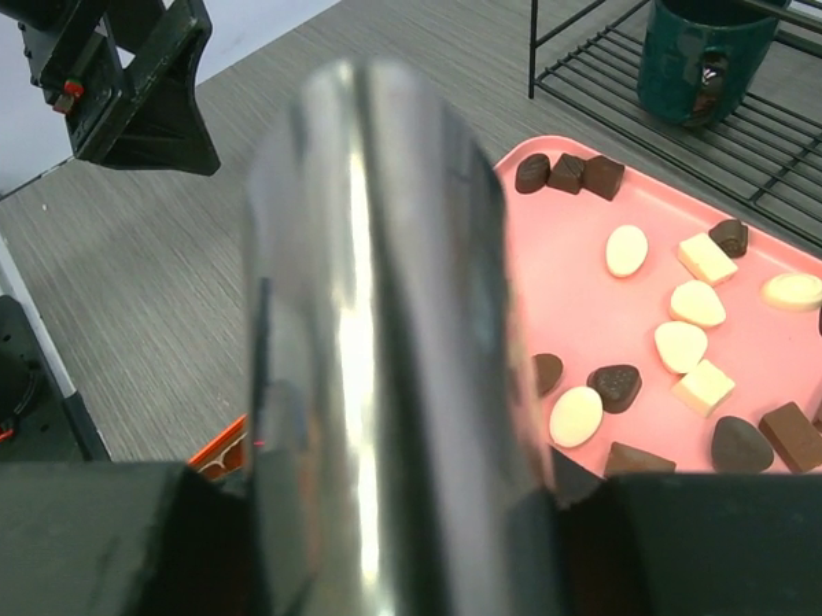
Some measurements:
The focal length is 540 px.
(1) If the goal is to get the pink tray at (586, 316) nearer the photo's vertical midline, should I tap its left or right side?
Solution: right
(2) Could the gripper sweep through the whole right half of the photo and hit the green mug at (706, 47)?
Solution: yes
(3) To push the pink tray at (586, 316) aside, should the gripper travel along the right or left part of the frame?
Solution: right
